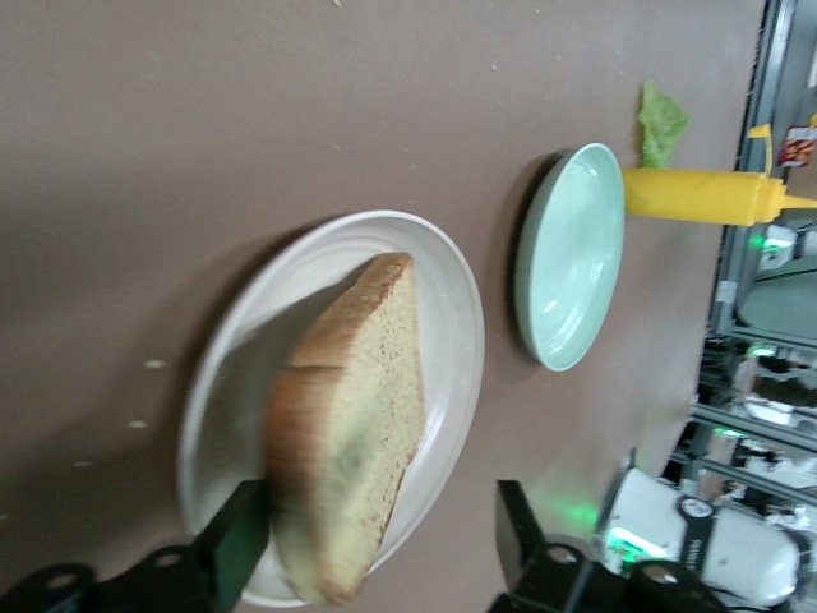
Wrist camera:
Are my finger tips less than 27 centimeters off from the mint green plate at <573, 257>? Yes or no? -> no
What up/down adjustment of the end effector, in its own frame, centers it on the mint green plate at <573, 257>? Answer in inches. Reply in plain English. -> In gripper coordinates, the vertical correction needed to align with the mint green plate at <573, 257> is 3.4 inches up.
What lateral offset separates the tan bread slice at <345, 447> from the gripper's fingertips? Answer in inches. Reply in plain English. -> Lining my fingers up with the tan bread slice at <345, 447> takes a sideways move of 0.6 inches left.
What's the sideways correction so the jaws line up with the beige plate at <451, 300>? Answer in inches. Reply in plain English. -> The lateral move that lines the hand up with the beige plate at <451, 300> is 1.3 inches right.
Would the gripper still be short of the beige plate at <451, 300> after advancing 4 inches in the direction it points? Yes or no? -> yes
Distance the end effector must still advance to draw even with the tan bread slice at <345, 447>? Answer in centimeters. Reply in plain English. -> For the fingertips to be even with the tan bread slice at <345, 447>, the arm must advance 2.2 centimeters.
